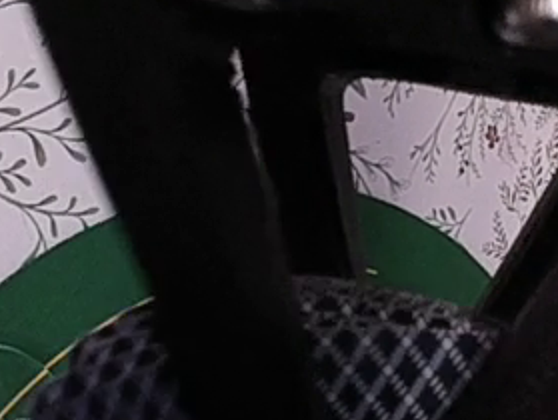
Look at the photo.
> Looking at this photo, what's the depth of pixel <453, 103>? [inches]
15.1 inches
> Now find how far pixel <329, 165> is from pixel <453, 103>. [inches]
12.2 inches
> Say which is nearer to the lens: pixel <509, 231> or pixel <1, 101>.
pixel <1, 101>
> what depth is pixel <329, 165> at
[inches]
3.6 inches
